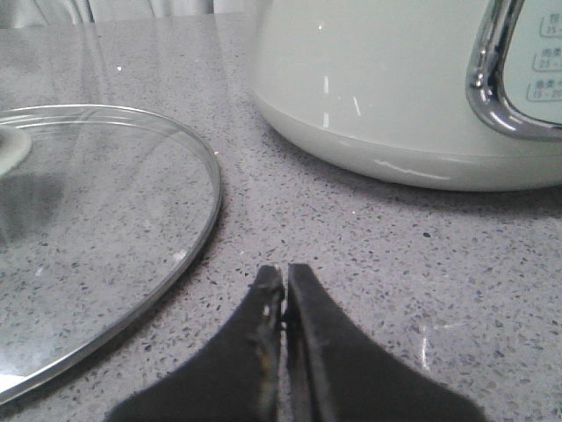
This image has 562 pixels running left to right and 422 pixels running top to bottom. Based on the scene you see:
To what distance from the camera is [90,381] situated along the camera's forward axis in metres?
0.150

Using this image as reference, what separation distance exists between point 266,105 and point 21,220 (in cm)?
14.3

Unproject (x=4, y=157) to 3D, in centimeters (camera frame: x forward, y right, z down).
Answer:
(20.3, -12.8, -1.7)

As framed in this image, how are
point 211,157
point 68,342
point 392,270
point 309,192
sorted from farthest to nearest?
point 211,157 → point 309,192 → point 392,270 → point 68,342

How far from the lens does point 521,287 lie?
0.585ft

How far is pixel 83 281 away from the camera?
19.0 centimetres

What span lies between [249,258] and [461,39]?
0.411 feet

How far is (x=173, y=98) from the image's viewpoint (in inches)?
14.23

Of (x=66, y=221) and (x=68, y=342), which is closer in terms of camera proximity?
(x=68, y=342)

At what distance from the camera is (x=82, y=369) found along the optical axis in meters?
0.154

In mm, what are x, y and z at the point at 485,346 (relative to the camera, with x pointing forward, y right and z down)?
(156, 73, 55)

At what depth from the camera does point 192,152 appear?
284 millimetres

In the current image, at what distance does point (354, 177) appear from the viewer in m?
0.251

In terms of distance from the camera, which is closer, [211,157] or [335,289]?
[335,289]

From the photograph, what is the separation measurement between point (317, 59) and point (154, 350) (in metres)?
0.141

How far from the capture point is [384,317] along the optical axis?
0.168 m

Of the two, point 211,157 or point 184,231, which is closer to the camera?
point 184,231

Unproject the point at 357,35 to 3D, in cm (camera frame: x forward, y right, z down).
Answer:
(18.2, 3.2, -6.6)

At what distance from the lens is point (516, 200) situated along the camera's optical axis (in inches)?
8.93

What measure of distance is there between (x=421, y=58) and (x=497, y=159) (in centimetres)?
5.7

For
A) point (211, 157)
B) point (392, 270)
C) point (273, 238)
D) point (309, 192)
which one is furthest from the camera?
point (211, 157)

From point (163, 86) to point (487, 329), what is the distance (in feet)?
1.057
